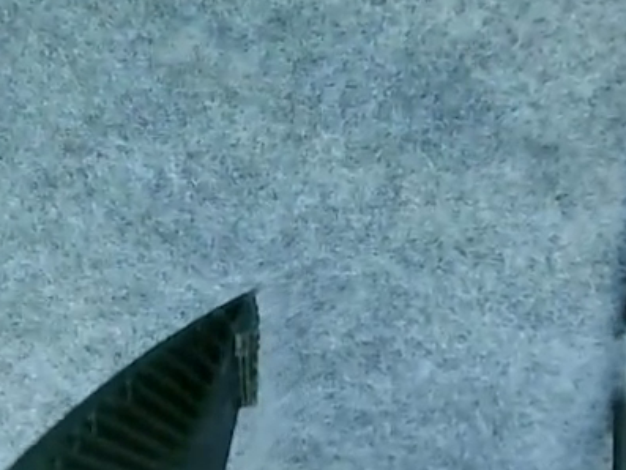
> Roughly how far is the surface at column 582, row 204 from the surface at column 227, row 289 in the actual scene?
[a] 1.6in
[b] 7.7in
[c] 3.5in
[c] 3.5in
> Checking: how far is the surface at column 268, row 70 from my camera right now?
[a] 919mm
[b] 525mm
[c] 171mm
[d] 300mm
[c] 171mm
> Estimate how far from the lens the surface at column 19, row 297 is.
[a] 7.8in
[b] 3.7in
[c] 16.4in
[a] 7.8in
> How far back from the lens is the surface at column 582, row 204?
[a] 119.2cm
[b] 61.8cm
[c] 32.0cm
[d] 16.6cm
[d] 16.6cm
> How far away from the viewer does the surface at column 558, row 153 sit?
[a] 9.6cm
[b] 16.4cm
[b] 16.4cm
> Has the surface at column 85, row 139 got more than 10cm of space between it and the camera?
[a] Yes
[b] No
[a] Yes
